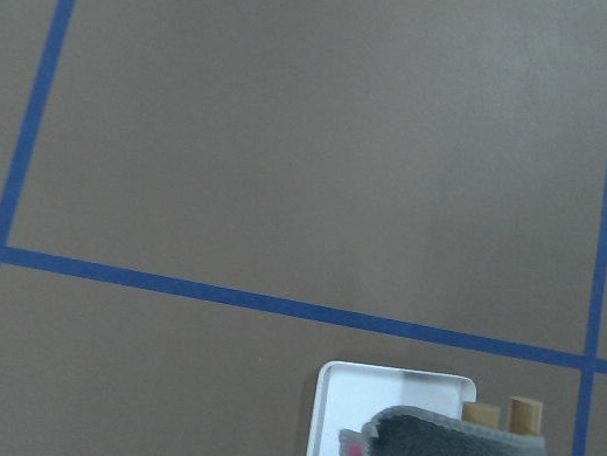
The range from the camera to the surface at (97, 425) is 31 centimeters.
As far as I can tell, the surface at (414, 276) is 37 centimeters from the camera.
The estimated distance from the surface at (96, 38) to the surface at (545, 357) is 37 centimeters.
The z-distance from the camera to the surface at (473, 190) is 39 centimeters.
The depth of the surface at (96, 38) is 34 centimeters.
Along the camera's viewing axis, the surface at (545, 357) is 38 centimeters out.
